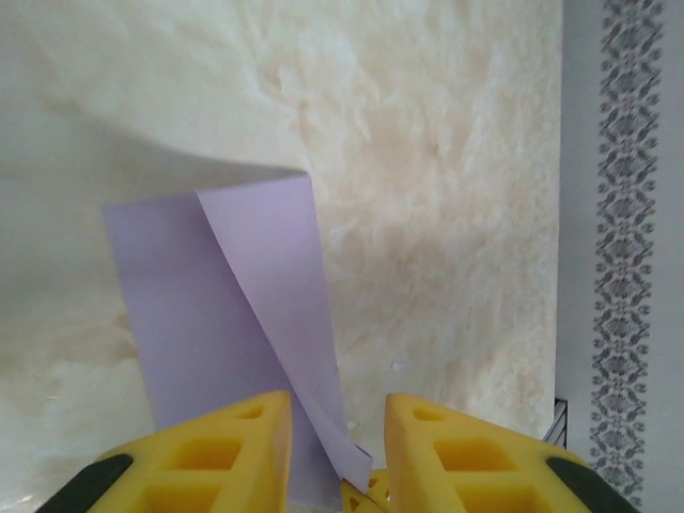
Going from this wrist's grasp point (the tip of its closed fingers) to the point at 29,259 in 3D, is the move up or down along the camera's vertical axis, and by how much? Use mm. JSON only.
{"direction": "up", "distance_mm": 35}

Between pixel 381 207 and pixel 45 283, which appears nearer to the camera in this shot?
pixel 45 283

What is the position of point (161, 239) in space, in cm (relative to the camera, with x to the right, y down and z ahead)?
(-6.1, -0.7, 14.8)

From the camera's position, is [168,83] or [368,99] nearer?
[168,83]

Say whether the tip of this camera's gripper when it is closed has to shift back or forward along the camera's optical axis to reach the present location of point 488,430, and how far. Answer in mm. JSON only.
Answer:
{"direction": "back", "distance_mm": 21}

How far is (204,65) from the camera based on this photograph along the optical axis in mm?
157

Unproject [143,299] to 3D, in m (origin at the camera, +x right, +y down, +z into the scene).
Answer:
(-0.066, 0.014, 0.144)

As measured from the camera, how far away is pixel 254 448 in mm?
67

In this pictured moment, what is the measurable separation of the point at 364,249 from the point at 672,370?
1.956 feet

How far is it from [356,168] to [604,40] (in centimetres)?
60.0

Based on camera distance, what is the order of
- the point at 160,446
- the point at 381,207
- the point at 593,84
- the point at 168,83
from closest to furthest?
the point at 160,446 < the point at 168,83 < the point at 381,207 < the point at 593,84

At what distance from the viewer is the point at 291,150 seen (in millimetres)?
194

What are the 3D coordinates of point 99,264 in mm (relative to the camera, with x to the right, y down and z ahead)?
(-75, 1, 132)

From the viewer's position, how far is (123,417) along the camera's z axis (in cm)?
14.0

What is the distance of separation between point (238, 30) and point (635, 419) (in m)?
0.741

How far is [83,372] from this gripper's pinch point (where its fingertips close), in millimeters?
87

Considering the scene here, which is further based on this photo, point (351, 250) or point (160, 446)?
point (351, 250)

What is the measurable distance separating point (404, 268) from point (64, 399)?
7.86 inches

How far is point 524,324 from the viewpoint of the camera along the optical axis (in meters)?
0.484

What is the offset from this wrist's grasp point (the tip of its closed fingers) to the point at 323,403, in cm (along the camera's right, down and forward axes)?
(-0.7, 4.0, 12.4)

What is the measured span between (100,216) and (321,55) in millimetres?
133

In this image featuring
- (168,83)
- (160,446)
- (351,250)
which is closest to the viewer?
(160,446)

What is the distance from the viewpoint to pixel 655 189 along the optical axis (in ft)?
1.911

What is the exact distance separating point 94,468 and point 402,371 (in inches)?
9.26

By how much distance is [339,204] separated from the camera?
8.73 inches

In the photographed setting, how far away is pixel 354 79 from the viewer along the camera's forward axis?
227 millimetres

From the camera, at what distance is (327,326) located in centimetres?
21.9
